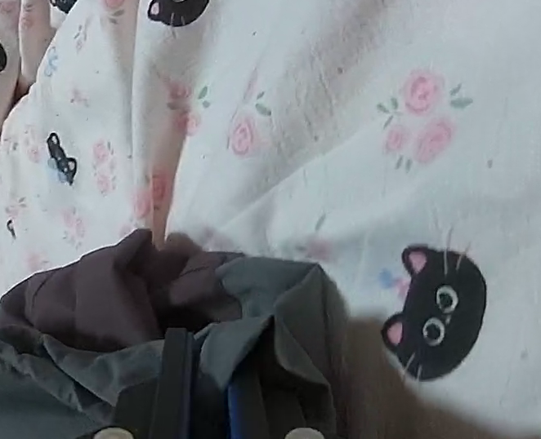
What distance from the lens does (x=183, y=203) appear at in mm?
184

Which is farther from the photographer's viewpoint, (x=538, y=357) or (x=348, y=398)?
(x=348, y=398)

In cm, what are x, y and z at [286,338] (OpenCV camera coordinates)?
(0.4, 2.7, 11.4)

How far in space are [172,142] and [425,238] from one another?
0.112 metres

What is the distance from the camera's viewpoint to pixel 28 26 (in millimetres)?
286

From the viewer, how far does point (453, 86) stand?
0.108 m

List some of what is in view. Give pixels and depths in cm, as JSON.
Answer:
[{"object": "grey garment", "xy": [24, 391], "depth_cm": 13.6}, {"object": "bed", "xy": [506, 7], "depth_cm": 9.7}]

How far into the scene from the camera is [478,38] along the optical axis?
10.3 cm

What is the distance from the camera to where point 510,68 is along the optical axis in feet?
0.316

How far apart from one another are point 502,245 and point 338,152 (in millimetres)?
52

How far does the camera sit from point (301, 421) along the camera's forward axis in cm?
9.4

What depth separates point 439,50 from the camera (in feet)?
0.364

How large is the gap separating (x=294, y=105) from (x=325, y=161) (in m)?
0.018

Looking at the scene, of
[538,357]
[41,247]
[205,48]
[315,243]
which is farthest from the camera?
[41,247]

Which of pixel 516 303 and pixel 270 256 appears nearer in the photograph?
pixel 516 303

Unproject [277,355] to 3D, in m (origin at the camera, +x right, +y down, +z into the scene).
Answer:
(0.002, 0.030, 0.107)

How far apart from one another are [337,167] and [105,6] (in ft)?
0.399

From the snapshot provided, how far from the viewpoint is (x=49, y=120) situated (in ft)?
0.916
